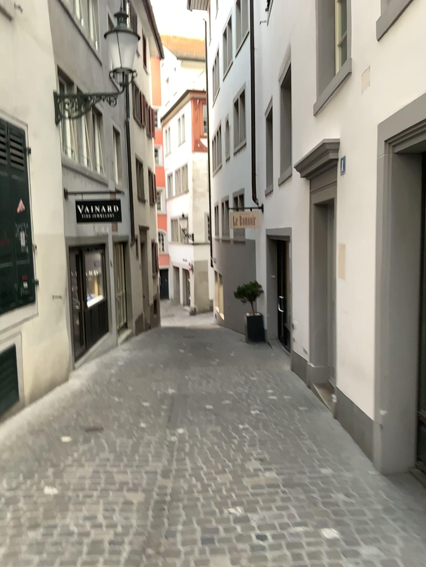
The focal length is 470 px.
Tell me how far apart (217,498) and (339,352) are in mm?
2023

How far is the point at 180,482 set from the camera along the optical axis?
3.38m

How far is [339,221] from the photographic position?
446 centimetres

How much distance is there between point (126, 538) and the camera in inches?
105

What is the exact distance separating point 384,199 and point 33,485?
3.14 meters

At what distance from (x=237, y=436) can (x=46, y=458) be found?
1647mm

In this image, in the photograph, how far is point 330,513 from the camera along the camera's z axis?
2854 millimetres

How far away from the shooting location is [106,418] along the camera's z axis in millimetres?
4914

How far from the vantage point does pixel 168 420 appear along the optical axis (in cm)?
486

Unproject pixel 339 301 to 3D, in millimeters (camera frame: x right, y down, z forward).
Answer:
(1207, 187, 4562)

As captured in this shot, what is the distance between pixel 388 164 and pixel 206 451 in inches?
105

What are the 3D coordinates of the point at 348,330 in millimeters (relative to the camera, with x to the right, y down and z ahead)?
(1221, 438, 4312)

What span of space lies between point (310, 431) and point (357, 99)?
114 inches

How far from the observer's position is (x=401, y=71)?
284 centimetres

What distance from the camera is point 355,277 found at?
4066mm

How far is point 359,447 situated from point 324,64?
3622 millimetres

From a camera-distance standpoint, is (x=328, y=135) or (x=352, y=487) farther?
(x=328, y=135)

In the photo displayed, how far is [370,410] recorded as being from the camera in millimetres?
3600

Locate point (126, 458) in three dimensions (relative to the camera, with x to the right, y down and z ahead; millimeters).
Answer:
(-709, 1434, 3848)
